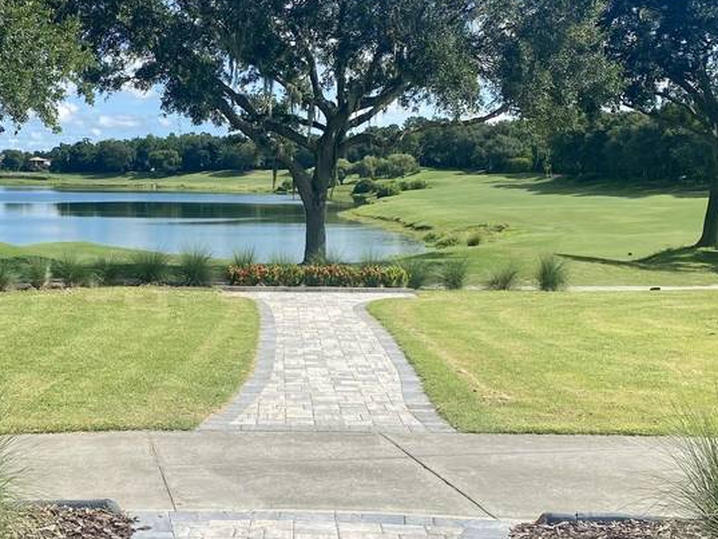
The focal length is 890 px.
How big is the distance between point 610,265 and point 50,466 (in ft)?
66.2

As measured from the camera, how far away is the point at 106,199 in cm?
7307

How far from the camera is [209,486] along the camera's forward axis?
214 inches

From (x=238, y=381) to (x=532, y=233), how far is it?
29.8 m

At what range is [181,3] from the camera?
18419 mm

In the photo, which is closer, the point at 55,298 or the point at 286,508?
the point at 286,508

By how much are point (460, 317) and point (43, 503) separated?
8870mm

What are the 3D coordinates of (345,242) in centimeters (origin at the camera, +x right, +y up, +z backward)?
(-55, 107, -3560)

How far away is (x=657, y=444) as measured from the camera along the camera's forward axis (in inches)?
262

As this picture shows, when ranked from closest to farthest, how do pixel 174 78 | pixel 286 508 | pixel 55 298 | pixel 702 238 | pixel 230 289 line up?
pixel 286 508 < pixel 55 298 < pixel 230 289 < pixel 174 78 < pixel 702 238

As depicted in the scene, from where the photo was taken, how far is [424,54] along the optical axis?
61.0 ft

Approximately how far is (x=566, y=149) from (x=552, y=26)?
2271 inches

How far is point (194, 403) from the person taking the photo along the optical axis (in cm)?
763

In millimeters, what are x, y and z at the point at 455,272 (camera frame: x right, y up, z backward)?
(1884, -52, -17591)

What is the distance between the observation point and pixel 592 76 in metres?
21.0

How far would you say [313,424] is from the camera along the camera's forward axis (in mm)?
7113

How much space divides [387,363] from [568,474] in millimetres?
3977

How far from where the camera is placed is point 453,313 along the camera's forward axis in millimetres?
13421

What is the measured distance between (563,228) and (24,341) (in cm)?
3239

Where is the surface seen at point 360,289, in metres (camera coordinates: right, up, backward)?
(0.02, -0.37, -16.41)

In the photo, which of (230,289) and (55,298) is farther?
(230,289)

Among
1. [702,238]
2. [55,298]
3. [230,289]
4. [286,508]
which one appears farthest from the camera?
[702,238]
